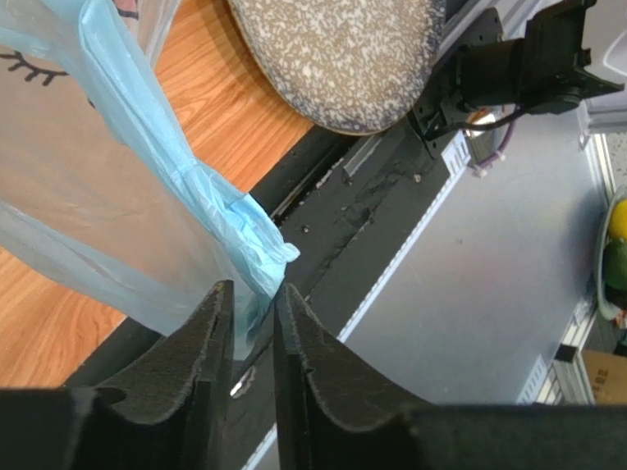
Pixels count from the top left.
what depth is the spot at pixel column 462, row 178 at
Answer: 59.3 centimetres
Estimate the distance between the camera and the speckled round plate seen at column 327, row 25.
Answer: 42.2 centimetres
is the spot at pixel column 273, row 198 closer than 20 centimetres to the camera
Answer: no
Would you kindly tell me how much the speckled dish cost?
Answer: I'm sorry, but I can't tell what the dish cost from a photo.
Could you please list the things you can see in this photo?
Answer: I can see a light blue translucent plastic bag, a speckled plate, a wood-grain surface, dark gripper fingers, a black mechanical device, a grey panel, and a container with yellow and green items at the right edge.
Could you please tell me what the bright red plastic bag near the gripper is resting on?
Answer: The plastic bag near the gripper is actually light blue and translucent rather than bright red, and part of it lies over a wood-grain surface.
Give me the depth of the spot at pixel column 383, row 360.
Answer: 51.6 centimetres
